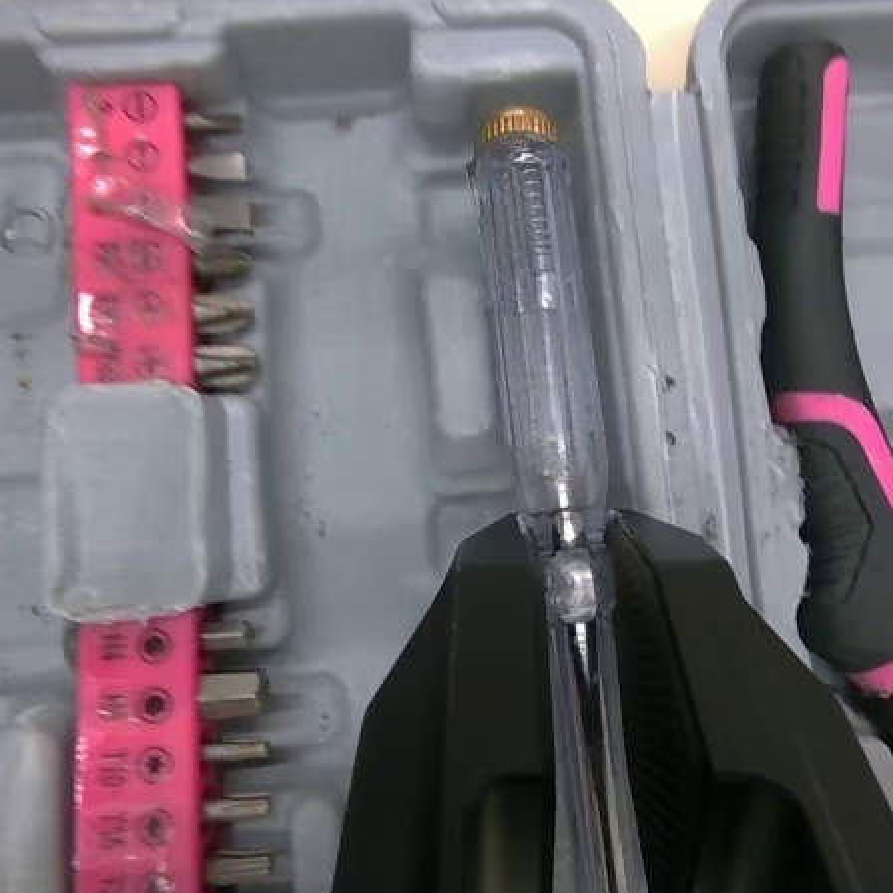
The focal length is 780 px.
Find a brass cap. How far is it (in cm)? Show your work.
Position in the image: (521, 120)
Edge pixels: (484, 125), (552, 123)
Size in pixels = sqrt((552 - 484)^2 + (125 - 123)^2) = 68 px
Physical size ≈ 1.0 cm
Distance from the camera = focal length * physical size / size in pixels = 780 * 1.0 / 68 = 11.5 cm
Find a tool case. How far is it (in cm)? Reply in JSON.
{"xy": [361, 90], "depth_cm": 12.4}
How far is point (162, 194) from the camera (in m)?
0.110
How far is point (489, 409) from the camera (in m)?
0.114
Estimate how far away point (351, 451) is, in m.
0.120
